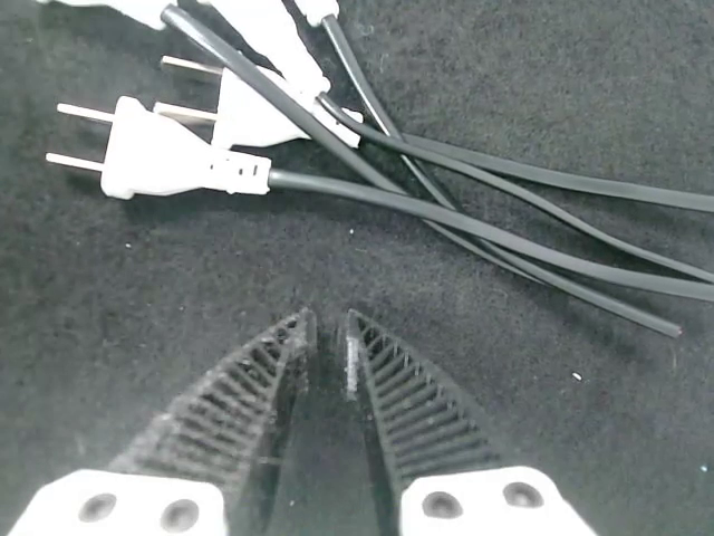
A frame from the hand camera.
(1) How much distance separates the camera from the surface at <453, 140>?
[1] 5.7 in [2] 9.6 in
Solution: [1] 5.7 in
(2) Do you think the surface at <336, 511> or the surface at <388, 376> is closer to the camera?
[1] the surface at <336, 511> [2] the surface at <388, 376>
Solution: [2] the surface at <388, 376>
(3) Between the surface at <471, 504> and the surface at <559, 478>, what's closest to the camera?
[1] the surface at <559, 478> [2] the surface at <471, 504>
Solution: [2] the surface at <471, 504>
